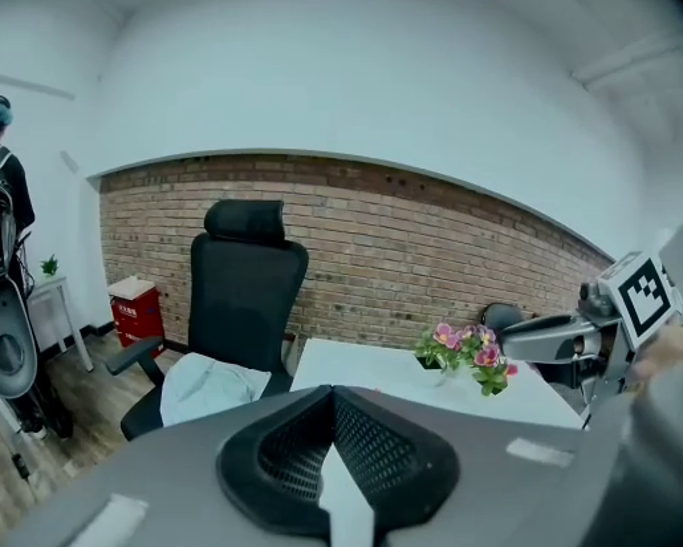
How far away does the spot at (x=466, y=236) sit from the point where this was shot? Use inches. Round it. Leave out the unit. 43
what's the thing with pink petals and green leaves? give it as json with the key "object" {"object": "flowers"}
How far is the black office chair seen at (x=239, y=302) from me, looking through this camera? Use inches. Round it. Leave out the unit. 28
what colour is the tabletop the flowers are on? white
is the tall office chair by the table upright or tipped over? upright
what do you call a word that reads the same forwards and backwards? it's called a palindrome.
